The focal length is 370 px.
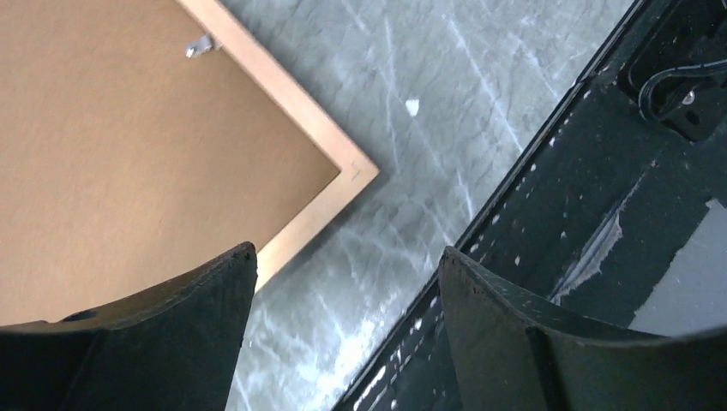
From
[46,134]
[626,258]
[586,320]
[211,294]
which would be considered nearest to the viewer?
[586,320]

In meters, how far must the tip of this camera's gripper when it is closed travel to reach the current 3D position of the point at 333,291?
0.082

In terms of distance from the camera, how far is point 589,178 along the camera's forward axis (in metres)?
0.235

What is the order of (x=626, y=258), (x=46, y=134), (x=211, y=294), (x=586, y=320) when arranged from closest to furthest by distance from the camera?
1. (x=586, y=320)
2. (x=211, y=294)
3. (x=46, y=134)
4. (x=626, y=258)

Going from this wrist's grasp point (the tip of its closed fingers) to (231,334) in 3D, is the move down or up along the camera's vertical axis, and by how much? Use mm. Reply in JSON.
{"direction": "down", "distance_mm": 23}

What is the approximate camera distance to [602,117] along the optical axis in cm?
23.5

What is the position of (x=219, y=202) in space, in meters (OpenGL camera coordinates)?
(-0.080, 0.003, -0.206)

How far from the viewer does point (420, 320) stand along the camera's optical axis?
228 millimetres

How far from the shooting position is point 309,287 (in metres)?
0.222

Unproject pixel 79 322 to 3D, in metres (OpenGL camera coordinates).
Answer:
(-0.055, -0.022, -0.071)

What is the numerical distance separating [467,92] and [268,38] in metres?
0.124

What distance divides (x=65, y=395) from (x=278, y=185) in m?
0.158

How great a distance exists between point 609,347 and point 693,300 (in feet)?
0.893

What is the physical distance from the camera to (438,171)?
0.746 ft

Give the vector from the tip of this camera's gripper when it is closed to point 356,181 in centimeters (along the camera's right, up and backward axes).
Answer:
(0.3, 3.2, -5.4)

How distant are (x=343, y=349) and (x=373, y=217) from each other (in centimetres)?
8.2

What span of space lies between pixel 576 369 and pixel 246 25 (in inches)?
9.05

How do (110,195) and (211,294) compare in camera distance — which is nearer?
(211,294)

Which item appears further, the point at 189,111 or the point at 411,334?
the point at 411,334

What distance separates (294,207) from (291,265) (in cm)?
3.7

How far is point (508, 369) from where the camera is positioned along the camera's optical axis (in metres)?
0.078

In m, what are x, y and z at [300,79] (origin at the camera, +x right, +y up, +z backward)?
(-0.037, 0.076, -0.218)

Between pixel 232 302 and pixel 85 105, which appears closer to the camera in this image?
pixel 232 302

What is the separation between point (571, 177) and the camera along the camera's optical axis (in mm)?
234

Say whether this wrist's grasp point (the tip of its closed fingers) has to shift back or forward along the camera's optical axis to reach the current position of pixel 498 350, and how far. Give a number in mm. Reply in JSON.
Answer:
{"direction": "back", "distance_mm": 66}

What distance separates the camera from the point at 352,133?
0.729 feet

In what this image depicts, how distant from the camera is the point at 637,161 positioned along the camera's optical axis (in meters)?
0.236
